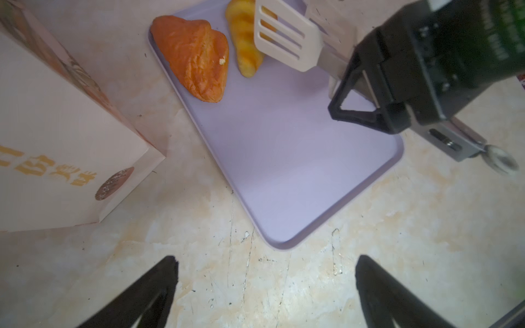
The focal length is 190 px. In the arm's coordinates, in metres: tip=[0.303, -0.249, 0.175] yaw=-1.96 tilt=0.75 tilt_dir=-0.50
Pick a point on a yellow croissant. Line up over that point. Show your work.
Yellow croissant: at (245, 43)
Where the gripper would land: (251, 237)
Error right in the picture ~ -0.016 m
Error up in the picture ~ 0.255 m
Picture right, in the arm's axes = (cos(yaw), sin(yaw)) = (cos(-1.96), sin(-1.96)) = (-0.379, -0.925)
Picture up, in the arm's axes = (-sin(yaw), cos(yaw)) = (0.925, -0.379)
Move = error right * picture right + error up * picture up = -0.016 * (-0.379, -0.925) + 0.255 * (0.925, -0.379) = (0.242, -0.082) m
New position = tip + move = (0.303, -0.249) + (0.242, -0.082) = (0.545, -0.331) m
Distance to move = sqrt(0.242**2 + (-0.082)**2) = 0.256 m
Already lined up (within 0.02 m)? 0.256 >= 0.02, so no
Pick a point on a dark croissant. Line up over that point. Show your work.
Dark croissant: at (196, 56)
Where the gripper would land: (251, 237)
Error right in the picture ~ -0.081 m
Error up in the picture ~ 0.220 m
Picture right, in the arm's axes = (cos(yaw), sin(yaw)) = (cos(-1.96), sin(-1.96)) = (-0.379, -0.925)
Picture up, in the arm's axes = (-sin(yaw), cos(yaw)) = (0.925, -0.379)
Move = error right * picture right + error up * picture up = -0.081 * (-0.379, -0.925) + 0.220 * (0.925, -0.379) = (0.234, -0.008) m
New position = tip + move = (0.303, -0.249) + (0.234, -0.008) = (0.537, -0.257) m
Distance to move = sqrt(0.234**2 + (-0.008)**2) = 0.234 m
Already lined up (within 0.02 m)? 0.234 >= 0.02, so no
